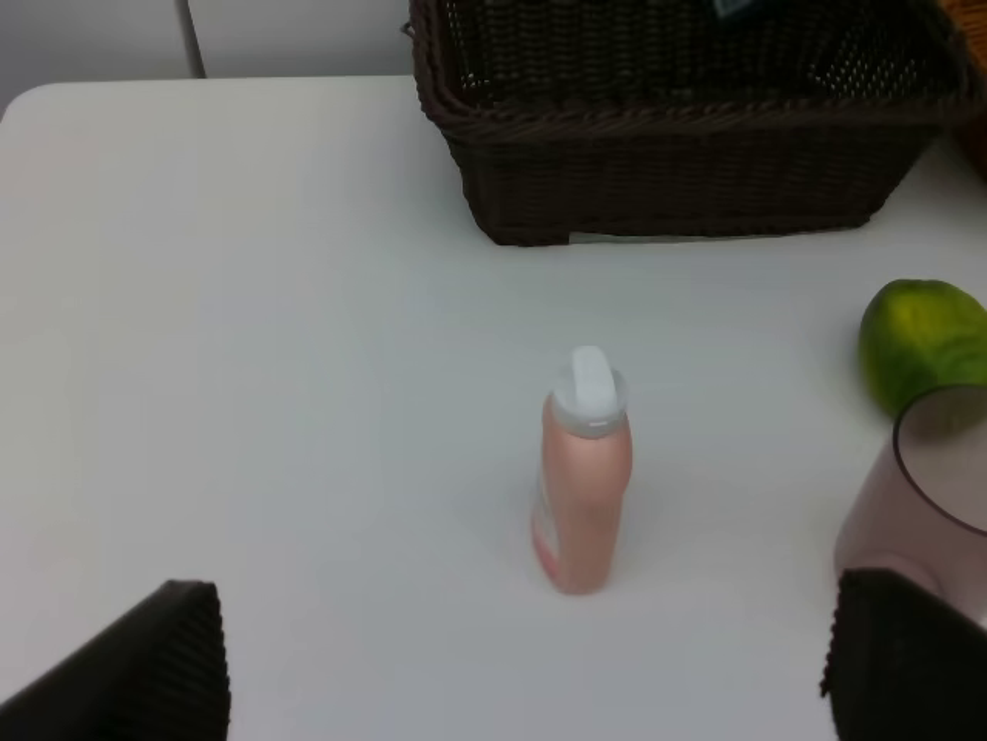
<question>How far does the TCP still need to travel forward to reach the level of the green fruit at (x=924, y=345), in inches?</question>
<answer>11.8 in forward.</answer>
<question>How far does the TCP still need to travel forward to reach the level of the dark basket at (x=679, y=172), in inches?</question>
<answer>15.2 in forward.</answer>
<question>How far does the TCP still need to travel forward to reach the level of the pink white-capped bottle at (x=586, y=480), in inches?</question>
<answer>7.7 in forward.</answer>
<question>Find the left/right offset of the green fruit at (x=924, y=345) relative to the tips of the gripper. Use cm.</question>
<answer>Maybe 19.2 cm to the right.</answer>
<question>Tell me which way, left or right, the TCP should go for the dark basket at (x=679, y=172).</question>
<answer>Right, judging by the image.</answer>
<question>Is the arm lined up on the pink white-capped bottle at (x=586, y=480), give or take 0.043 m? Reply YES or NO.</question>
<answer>NO</answer>
